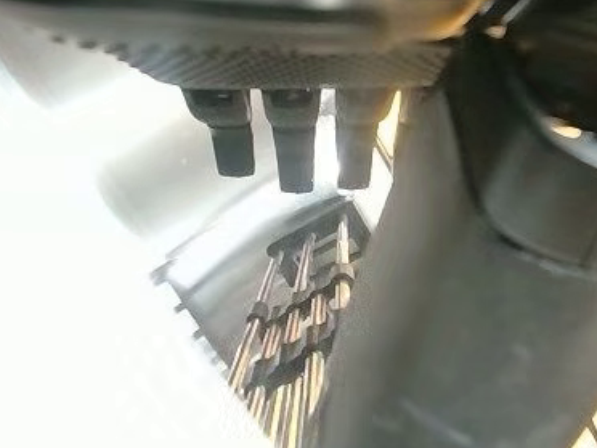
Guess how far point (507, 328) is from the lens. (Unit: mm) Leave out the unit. 61
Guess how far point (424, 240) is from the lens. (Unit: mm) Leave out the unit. 63
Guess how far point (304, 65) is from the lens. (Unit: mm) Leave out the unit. 77
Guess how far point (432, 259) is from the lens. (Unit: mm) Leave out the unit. 62
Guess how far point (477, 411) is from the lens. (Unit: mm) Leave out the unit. 70
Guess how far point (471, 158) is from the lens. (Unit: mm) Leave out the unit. 55
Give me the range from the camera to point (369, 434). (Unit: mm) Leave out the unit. 81
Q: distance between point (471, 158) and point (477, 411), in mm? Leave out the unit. 39
